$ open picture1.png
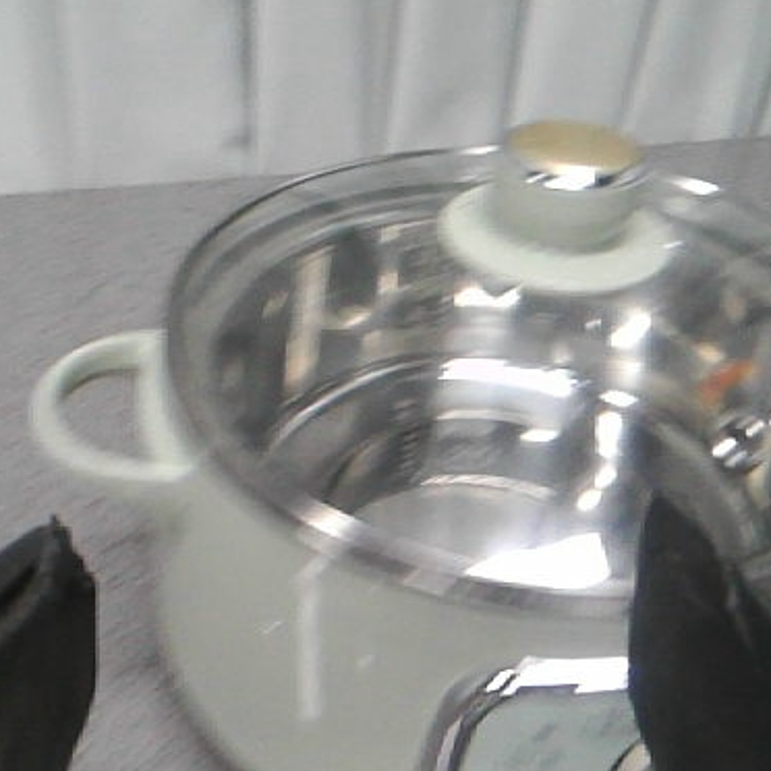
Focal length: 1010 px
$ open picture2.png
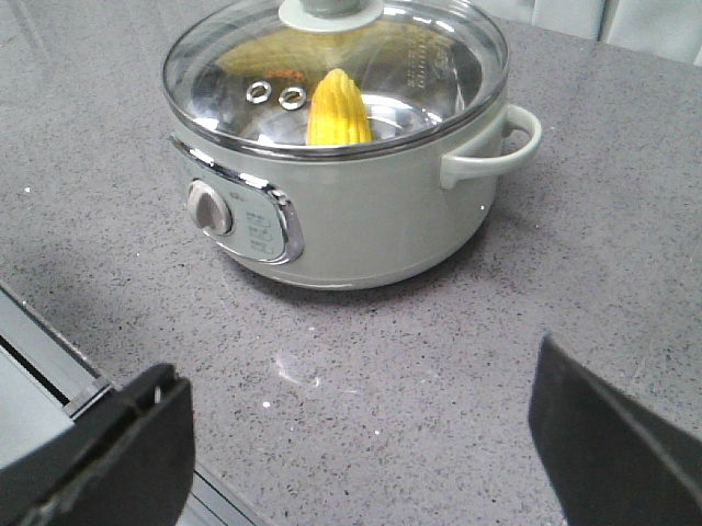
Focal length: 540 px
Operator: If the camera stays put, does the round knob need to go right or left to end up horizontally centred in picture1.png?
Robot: Left.
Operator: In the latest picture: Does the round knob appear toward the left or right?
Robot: Left.
